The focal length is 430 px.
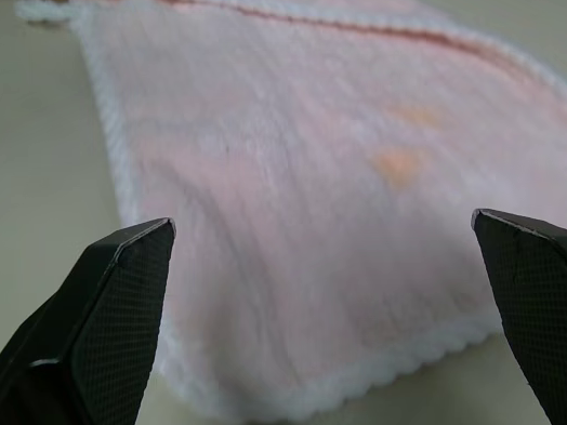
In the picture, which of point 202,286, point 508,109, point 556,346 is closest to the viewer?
point 556,346

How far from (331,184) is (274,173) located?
0.024 metres

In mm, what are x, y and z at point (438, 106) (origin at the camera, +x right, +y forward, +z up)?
(80, 218, 54)

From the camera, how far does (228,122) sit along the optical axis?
0.196 metres

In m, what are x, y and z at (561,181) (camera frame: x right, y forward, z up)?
(0.126, 0.192, 0.014)

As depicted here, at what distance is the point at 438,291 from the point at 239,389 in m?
0.077

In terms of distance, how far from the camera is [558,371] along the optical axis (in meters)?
0.071

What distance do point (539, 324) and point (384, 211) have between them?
0.328 feet

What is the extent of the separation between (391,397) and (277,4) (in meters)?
0.233

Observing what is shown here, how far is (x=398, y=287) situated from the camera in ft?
0.505

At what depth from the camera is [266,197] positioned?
6.78 inches

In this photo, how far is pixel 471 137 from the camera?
20.5cm

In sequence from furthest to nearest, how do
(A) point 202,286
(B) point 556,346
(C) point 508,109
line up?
(C) point 508,109 → (A) point 202,286 → (B) point 556,346

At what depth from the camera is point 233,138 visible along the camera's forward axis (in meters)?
0.190

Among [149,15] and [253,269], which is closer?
[253,269]

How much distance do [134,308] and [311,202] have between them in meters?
0.106

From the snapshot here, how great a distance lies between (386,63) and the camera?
237 millimetres

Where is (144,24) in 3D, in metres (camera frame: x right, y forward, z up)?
(-0.079, 0.240, 0.107)

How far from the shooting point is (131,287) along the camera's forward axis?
7.6 cm

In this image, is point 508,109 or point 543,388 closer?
point 543,388

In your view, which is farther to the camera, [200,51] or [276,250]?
[200,51]

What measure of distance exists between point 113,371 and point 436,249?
0.130 meters

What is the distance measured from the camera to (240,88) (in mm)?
212
